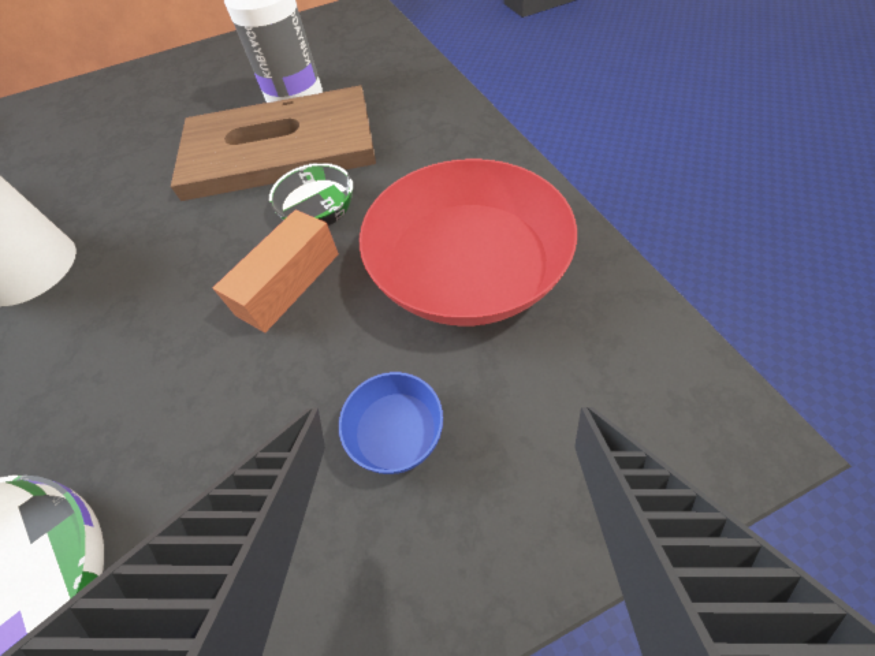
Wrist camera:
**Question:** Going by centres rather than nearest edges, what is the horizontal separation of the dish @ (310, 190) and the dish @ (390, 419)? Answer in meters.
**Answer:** 0.21 m

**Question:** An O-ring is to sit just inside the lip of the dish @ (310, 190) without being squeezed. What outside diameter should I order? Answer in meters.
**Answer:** 0.06 m

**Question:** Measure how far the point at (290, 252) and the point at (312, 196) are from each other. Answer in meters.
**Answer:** 0.10 m

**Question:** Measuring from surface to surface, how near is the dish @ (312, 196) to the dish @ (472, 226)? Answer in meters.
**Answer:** 0.04 m

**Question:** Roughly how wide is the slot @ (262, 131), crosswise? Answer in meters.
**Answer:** 0.03 m

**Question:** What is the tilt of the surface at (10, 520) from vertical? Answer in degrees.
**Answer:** 90°

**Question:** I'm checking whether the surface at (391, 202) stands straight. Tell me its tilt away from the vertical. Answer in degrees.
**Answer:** 20°

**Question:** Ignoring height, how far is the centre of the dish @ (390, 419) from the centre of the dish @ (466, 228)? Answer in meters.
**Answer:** 0.14 m

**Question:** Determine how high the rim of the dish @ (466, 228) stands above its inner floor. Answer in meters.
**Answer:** 0.03 m

